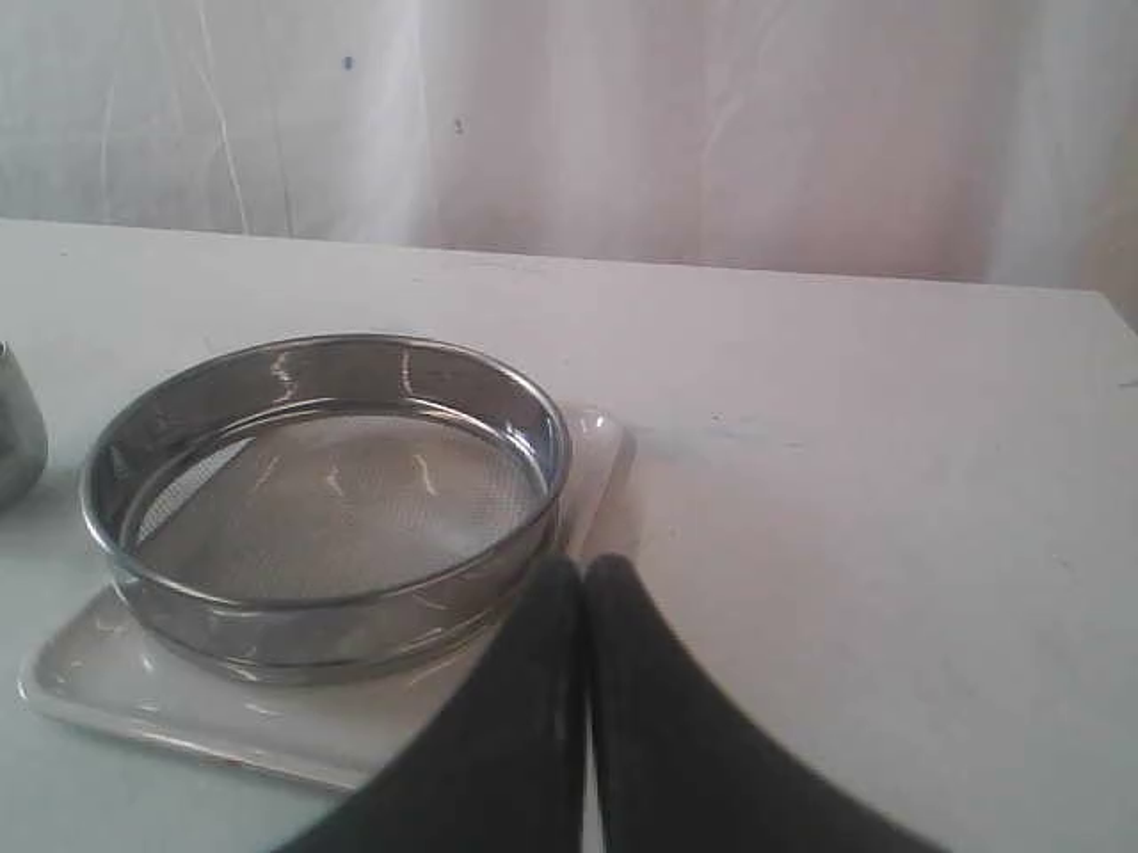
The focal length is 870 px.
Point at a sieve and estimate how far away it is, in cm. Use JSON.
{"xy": [313, 507], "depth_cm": 41.9}
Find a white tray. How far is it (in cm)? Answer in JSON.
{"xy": [104, 676], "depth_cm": 33.7}
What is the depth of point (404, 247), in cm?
74.8
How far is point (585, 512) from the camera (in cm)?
42.1
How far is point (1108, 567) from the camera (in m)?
0.39
